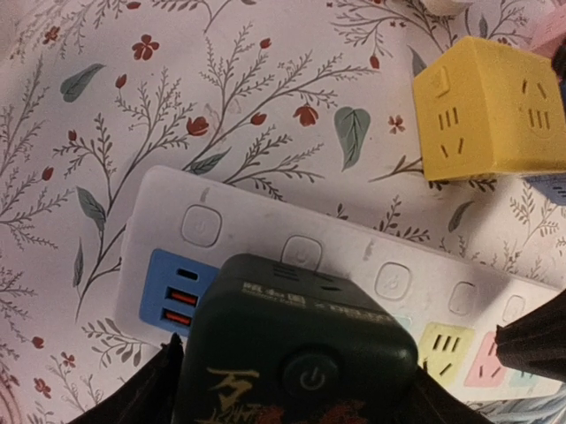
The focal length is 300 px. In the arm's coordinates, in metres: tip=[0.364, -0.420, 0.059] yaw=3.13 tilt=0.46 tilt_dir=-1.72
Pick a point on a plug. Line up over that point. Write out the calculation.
Plug: pixel (178, 282)
Spot straight below the gripper: (281, 360)
Error right in the image ≈ -0.040 m
Error up in the image ≈ 0.022 m
Image right, in the arm's axes = (cos(yaw), sin(yaw)) = (cos(3.13), sin(3.13)) = (-1.000, 0.012)
Image up, in the arm's axes = (-sin(yaw), cos(yaw)) = (-0.012, -1.000)
Move = error right × image right + error up × image up = -0.040 × (-1.000, 0.012) + 0.022 × (-0.012, -1.000) = (0.040, -0.022) m
New position = tip + move = (0.364, -0.420) + (0.040, -0.022) = (0.404, -0.442) m
Length of the move = √(0.040² + (-0.022)²) = 0.046 m
Already lined up (within 0.02 m)? 0.046 ≥ 0.02, so no
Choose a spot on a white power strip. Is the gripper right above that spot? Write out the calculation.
White power strip: pixel (451, 300)
Spot straight below the gripper: (281, 360)
Error right in the image ≈ 0.082 m
Error up in the image ≈ 0.008 m
Image right, in the arm's axes = (cos(yaw), sin(yaw)) = (cos(3.13), sin(3.13)) = (-1.000, 0.012)
Image up, in the arm's axes = (-sin(yaw), cos(yaw)) = (-0.012, -1.000)
Move = error right × image right + error up × image up = 0.082 × (-1.000, 0.012) + 0.008 × (-0.012, -1.000) = (-0.082, -0.007) m
New position = tip + move = (0.364, -0.420) + (-0.082, -0.007) = (0.282, -0.427) m
Length of the move = √((-0.082)² + (-0.007)²) = 0.082 m
Lined up (within 0.02 m)? 0.082 ≥ 0.02, so no
